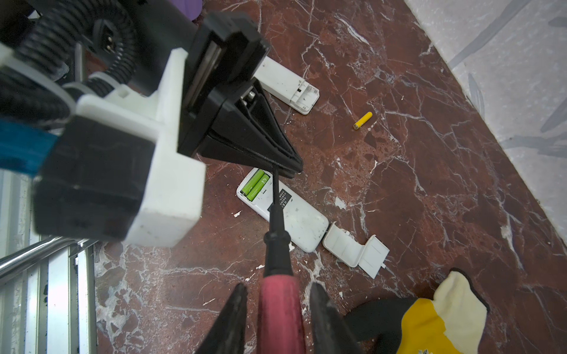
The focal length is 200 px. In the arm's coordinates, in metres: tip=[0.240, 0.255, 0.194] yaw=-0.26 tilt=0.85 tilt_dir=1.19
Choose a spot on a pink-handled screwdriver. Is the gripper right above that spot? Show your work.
Pink-handled screwdriver: at (278, 309)
Where the gripper would land: (274, 292)
Offset right in the image ≈ 0.000 m
Offset up in the image ≈ -0.004 m
Image right, in the arm's axes = (cos(yaw), sin(yaw)) = (cos(-0.26), sin(-0.26)) = (0.966, -0.257)
Image up, in the arm's axes = (-sin(yaw), cos(yaw)) = (0.257, 0.966)
Move = offset right × image right + offset up × image up = 0.000 × (0.966, -0.257) + (-0.004) × (0.257, 0.966) = (-0.001, -0.004) m
New position = tip + move = (0.240, 0.255) + (-0.001, -0.004) = (0.239, 0.251) m
Distance to move = √((-0.001)² + (-0.004)²) = 0.004 m
Lined up (within 0.02 m)? 0.004 < 0.02, so yes
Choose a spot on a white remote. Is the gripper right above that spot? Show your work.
White remote: at (302, 223)
Where the gripper would land: (274, 292)
Offset right in the image ≈ 0.062 m
Offset up in the image ≈ 0.059 m
Image right, in the arm's axes = (cos(yaw), sin(yaw)) = (cos(-0.26), sin(-0.26)) = (0.966, -0.257)
Image up, in the arm's axes = (-sin(yaw), cos(yaw)) = (0.257, 0.966)
Move = offset right × image right + offset up × image up = 0.062 × (0.966, -0.257) + 0.059 × (0.257, 0.966) = (0.075, 0.041) m
New position = tip + move = (0.240, 0.255) + (0.075, 0.041) = (0.315, 0.296) m
Distance to move = √(0.075² + 0.041²) = 0.085 m
Lined up (within 0.02 m)? 0.085 ≥ 0.02, so no
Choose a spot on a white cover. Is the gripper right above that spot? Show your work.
White cover: at (353, 245)
Where the gripper would land: (274, 292)
Offset right in the image ≈ 0.141 m
Offset up in the image ≈ 0.032 m
Image right, in the arm's axes = (cos(yaw), sin(yaw)) = (cos(-0.26), sin(-0.26)) = (0.966, -0.257)
Image up, in the arm's axes = (-sin(yaw), cos(yaw)) = (0.257, 0.966)
Move = offset right × image right + offset up × image up = 0.141 × (0.966, -0.257) + 0.032 × (0.257, 0.966) = (0.144, -0.005) m
New position = tip + move = (0.240, 0.255) + (0.144, -0.005) = (0.384, 0.250) m
Distance to move = √(0.144² + (-0.005)²) = 0.144 m
Lined up (within 0.02 m)? 0.144 ≥ 0.02, so no
